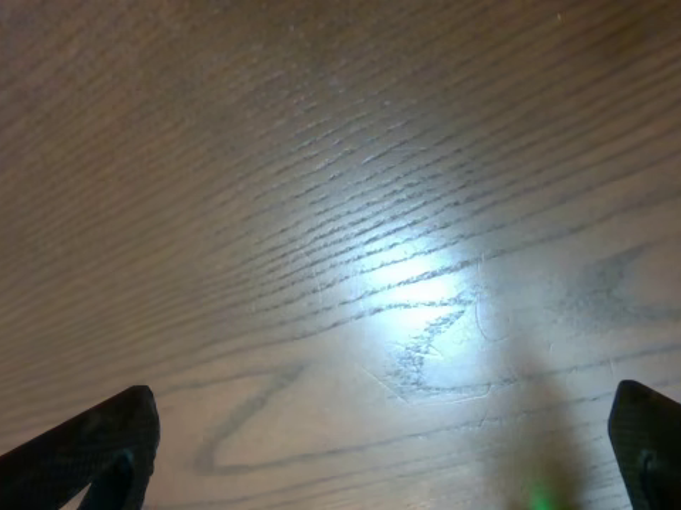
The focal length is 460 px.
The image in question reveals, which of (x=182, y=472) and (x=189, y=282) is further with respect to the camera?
(x=182, y=472)

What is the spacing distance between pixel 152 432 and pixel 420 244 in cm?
12.2

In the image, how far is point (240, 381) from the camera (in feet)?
0.795

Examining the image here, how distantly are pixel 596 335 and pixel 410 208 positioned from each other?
101mm

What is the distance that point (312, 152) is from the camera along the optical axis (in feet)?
0.589

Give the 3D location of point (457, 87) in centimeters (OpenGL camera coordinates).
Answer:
(4.2, 5.9, -15.9)

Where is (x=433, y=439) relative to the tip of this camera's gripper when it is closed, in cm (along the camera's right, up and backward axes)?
(4.1, -6.3, -14.4)

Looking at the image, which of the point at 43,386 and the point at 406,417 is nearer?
the point at 406,417

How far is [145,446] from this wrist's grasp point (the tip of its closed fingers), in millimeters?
48

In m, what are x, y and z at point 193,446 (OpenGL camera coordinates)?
(-0.084, -0.111, -0.272)

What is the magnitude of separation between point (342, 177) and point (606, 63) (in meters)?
0.101

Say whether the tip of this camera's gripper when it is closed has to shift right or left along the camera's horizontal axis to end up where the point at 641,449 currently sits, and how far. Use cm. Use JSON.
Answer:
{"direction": "right", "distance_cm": 4.7}

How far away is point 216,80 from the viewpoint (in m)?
0.174

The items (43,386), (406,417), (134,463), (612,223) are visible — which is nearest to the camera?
(134,463)

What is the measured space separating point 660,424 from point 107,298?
229mm

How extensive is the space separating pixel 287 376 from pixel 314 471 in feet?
0.234

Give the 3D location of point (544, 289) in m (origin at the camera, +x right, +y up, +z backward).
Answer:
(0.087, -0.015, -0.189)

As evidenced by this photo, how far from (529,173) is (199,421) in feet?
0.705

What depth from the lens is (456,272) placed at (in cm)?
19.2

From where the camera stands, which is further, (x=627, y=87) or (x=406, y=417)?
(x=406, y=417)

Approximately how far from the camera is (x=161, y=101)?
0.595 feet

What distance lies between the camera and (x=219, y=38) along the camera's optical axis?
16.7 cm

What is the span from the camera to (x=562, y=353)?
20.1cm

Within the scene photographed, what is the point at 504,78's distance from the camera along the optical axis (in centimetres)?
15.5

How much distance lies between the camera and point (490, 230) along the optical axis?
18.1cm

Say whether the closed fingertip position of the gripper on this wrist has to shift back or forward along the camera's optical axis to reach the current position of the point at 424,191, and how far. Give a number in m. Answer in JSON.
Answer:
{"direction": "forward", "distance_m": 0.084}

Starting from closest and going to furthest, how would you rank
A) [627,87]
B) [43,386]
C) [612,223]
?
1. [627,87]
2. [612,223]
3. [43,386]
